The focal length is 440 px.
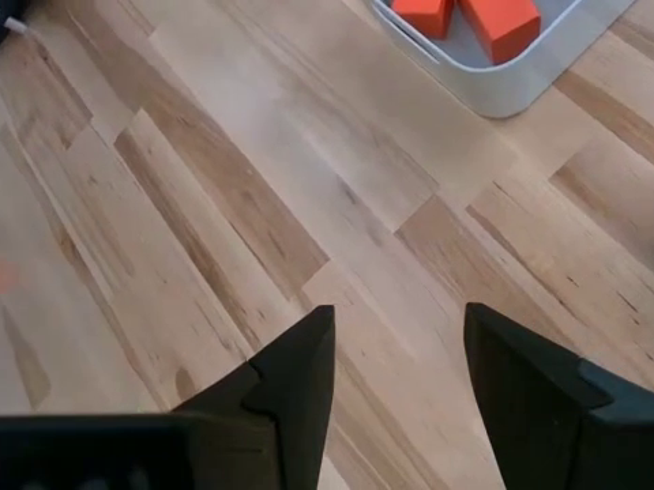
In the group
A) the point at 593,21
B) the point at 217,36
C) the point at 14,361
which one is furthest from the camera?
the point at 14,361

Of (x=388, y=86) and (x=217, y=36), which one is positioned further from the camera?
(x=217, y=36)

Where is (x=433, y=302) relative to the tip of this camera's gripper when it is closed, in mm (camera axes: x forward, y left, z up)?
(169, -49, -18)

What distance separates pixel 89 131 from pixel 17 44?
17.0 cm

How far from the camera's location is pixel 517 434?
0.244 ft

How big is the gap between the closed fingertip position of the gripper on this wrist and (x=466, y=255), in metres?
0.18

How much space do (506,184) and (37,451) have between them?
0.27m

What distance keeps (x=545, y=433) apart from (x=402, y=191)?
24.1cm

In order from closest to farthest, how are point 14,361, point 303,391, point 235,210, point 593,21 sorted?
point 303,391 → point 593,21 → point 235,210 → point 14,361

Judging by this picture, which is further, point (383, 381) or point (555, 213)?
point (383, 381)

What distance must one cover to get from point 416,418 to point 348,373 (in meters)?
0.05

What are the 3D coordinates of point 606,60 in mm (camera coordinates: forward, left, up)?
(250, -168, 111)

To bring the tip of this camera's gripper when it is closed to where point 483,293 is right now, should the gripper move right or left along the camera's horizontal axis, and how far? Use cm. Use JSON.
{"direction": "right", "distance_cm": 7.7}

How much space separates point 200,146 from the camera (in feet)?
1.23

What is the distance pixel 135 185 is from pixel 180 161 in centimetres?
5.2

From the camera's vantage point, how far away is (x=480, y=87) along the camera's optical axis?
0.23 metres

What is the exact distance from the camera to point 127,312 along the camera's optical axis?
38.4cm

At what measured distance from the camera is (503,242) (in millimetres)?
263

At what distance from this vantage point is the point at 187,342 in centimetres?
35.3

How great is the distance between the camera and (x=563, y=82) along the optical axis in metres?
0.26

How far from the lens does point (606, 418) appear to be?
0.05 meters

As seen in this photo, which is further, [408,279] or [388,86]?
[388,86]

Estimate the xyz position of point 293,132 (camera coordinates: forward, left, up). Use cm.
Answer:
(33.8, 2.4, 8.5)

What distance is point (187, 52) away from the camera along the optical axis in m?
0.40

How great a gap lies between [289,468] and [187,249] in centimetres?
32.0

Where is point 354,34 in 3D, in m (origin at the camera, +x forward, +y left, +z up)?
(0.327, -0.022, 0.157)

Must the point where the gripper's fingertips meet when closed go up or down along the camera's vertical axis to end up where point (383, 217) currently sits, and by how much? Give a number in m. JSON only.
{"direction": "up", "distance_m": 0.038}
